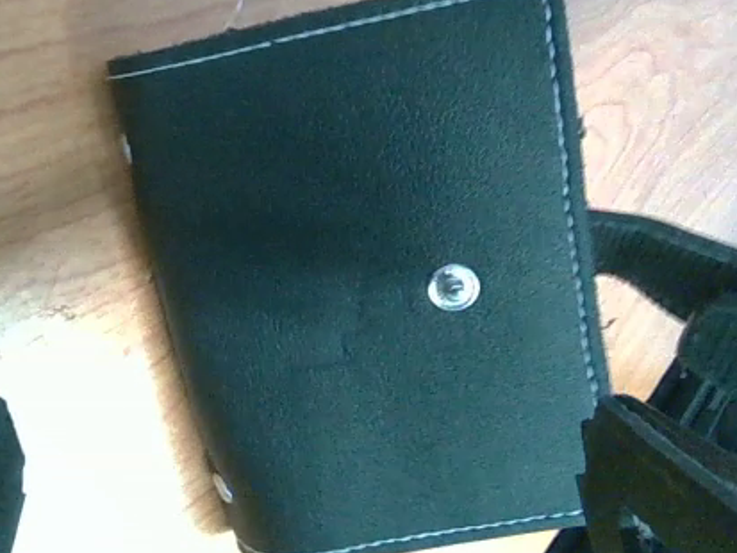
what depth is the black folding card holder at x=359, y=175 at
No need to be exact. 12 centimeters
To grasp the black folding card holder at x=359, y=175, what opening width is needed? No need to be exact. 8 centimeters
